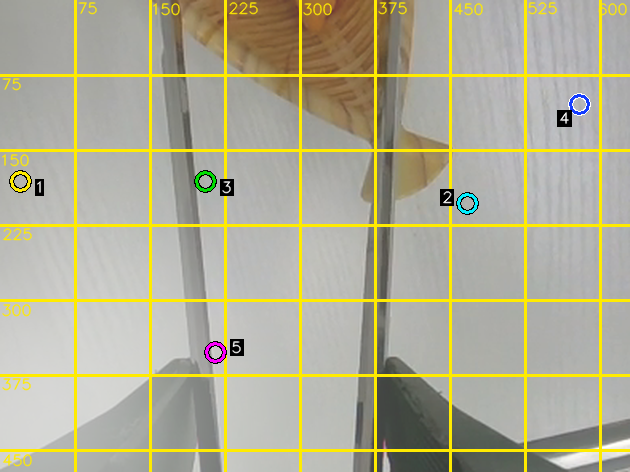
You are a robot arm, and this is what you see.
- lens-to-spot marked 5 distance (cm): 27.7
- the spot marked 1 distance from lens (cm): 24.9
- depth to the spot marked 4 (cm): 25.8
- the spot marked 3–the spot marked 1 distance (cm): 7.5
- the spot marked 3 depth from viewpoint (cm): 25.5
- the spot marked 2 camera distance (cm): 26.6
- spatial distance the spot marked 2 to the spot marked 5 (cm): 12.7
